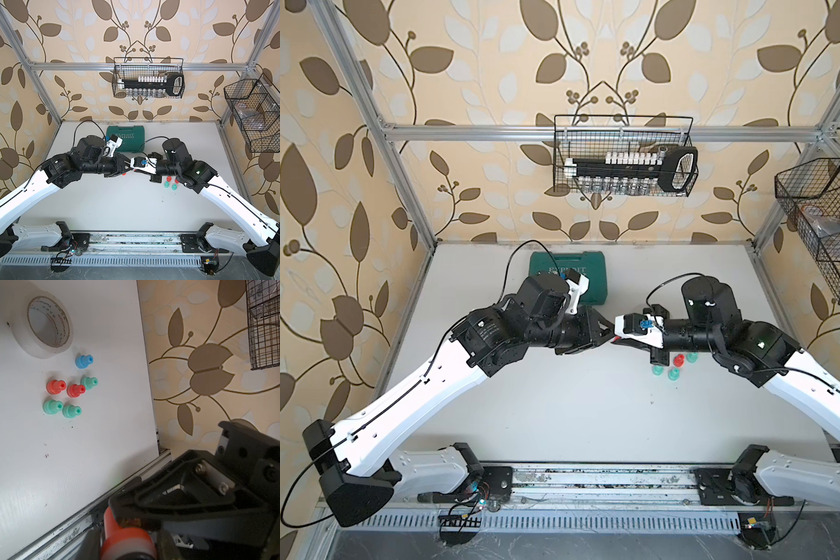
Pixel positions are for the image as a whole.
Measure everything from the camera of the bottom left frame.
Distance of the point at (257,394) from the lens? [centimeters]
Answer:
59.6
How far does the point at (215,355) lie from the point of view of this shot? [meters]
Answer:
0.642
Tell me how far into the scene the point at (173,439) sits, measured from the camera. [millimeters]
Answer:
774
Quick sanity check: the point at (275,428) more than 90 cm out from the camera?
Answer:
nope
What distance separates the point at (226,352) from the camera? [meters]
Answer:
0.622
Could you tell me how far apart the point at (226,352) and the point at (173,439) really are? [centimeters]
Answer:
32.6
